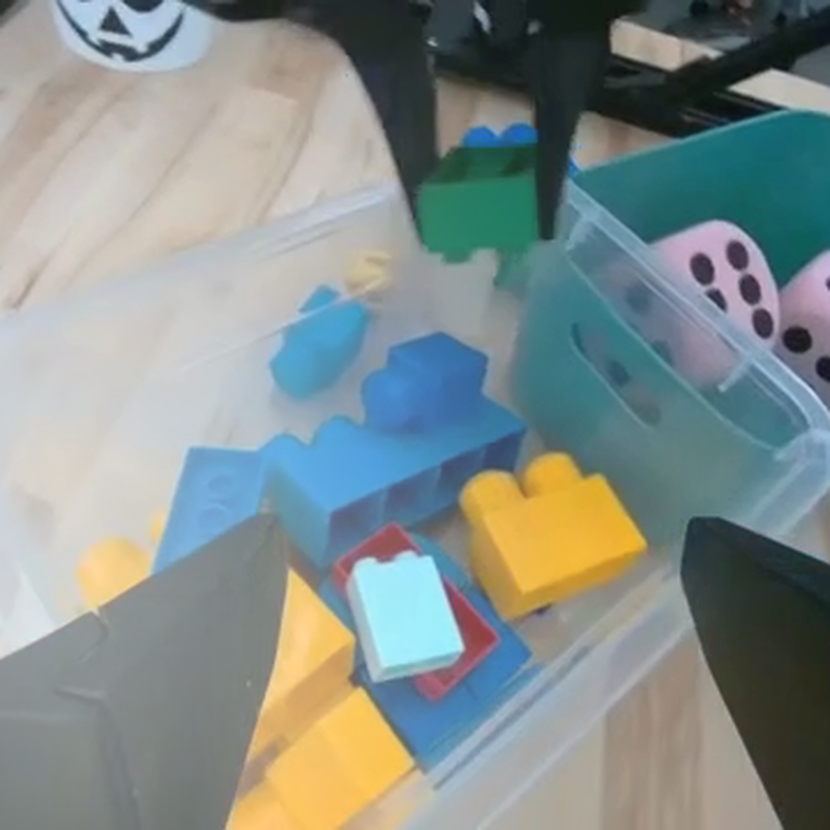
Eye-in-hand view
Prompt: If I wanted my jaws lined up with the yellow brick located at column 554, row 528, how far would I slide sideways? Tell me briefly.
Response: Approximately 4.3 cm right.

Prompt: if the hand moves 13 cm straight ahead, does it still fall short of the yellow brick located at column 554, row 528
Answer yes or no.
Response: yes

